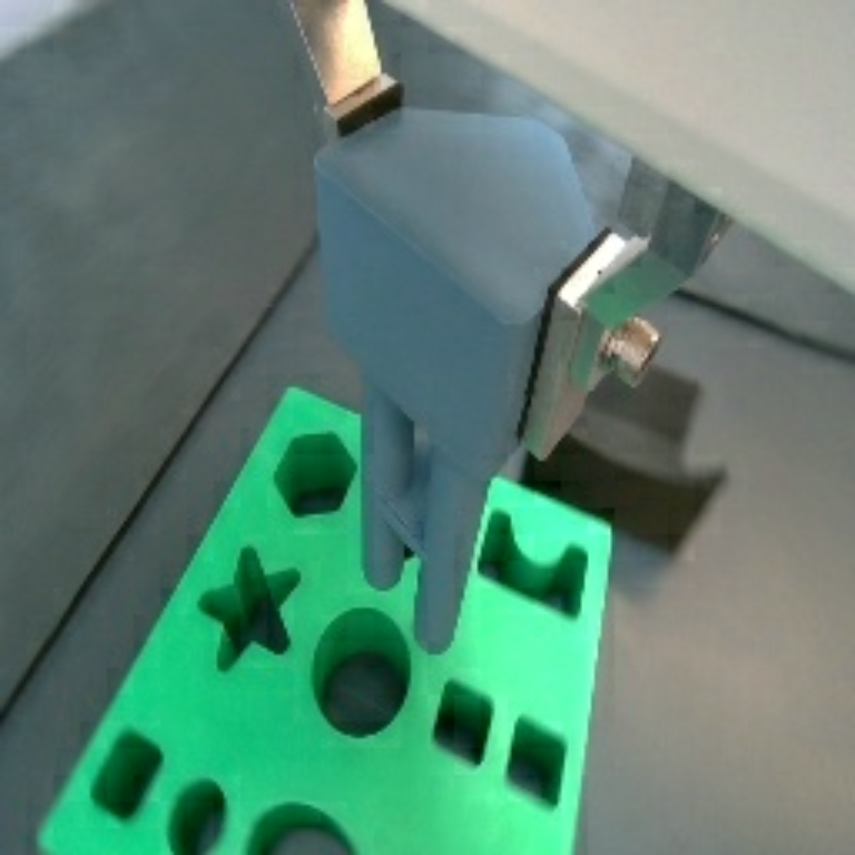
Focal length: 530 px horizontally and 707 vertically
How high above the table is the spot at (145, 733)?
2.0 inches

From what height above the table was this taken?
12.9 inches

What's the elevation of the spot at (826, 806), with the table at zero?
0.0 inches

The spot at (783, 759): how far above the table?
0.0 inches

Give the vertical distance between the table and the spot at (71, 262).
4.5 inches

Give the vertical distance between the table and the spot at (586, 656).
2.0 inches

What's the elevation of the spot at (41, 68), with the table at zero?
7.1 inches

